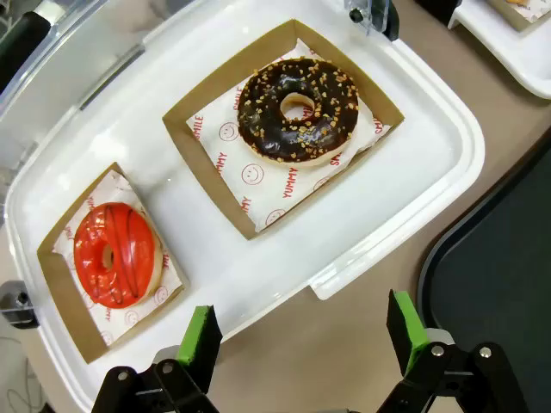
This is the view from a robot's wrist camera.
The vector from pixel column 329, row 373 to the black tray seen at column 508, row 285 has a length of 16.4 centimetres.
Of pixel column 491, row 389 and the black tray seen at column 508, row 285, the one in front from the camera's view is pixel column 491, row 389.
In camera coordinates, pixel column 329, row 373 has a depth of 22.1 centimetres.
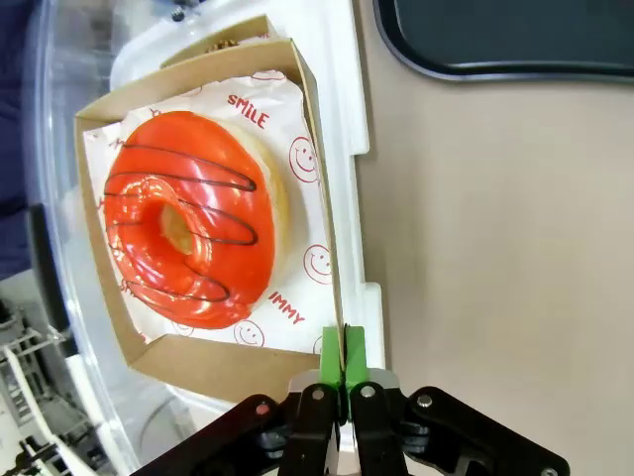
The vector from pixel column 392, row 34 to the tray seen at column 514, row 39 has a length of 9.3 centimetres.
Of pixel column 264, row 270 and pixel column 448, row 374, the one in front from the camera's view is pixel column 264, row 270.
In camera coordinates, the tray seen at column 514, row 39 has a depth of 20.2 centimetres.
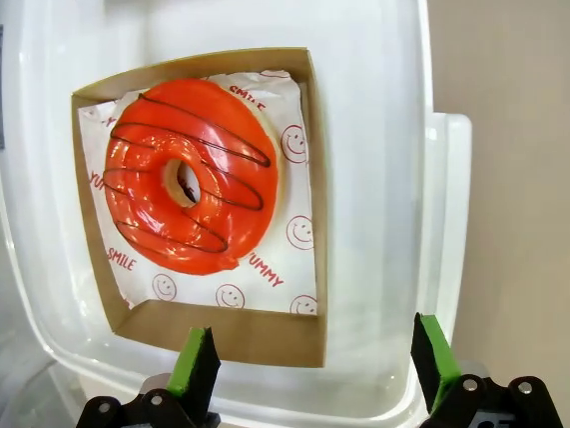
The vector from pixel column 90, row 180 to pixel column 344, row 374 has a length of 18.1 centimetres.
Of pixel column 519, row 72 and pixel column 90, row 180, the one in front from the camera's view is pixel column 519, row 72.
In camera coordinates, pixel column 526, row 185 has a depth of 14.8 centimetres.
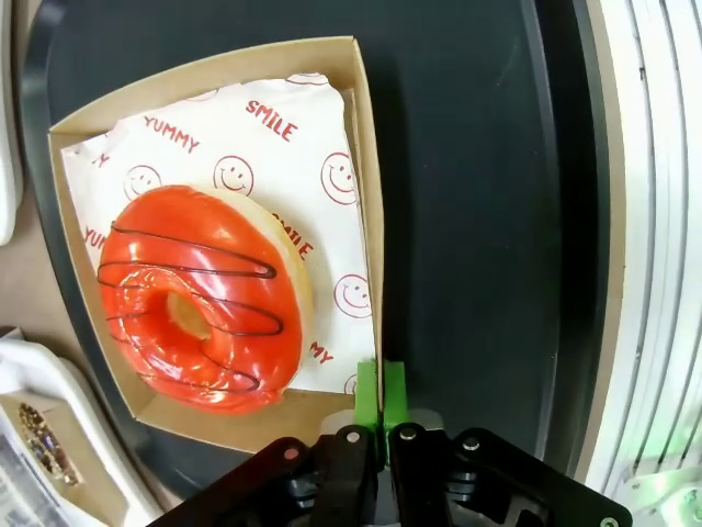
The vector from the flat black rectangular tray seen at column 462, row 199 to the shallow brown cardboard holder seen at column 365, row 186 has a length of 3.4 centimetres.
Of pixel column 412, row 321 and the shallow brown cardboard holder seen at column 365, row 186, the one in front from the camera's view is the shallow brown cardboard holder seen at column 365, row 186.
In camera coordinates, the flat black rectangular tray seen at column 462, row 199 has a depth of 12.8 centimetres.
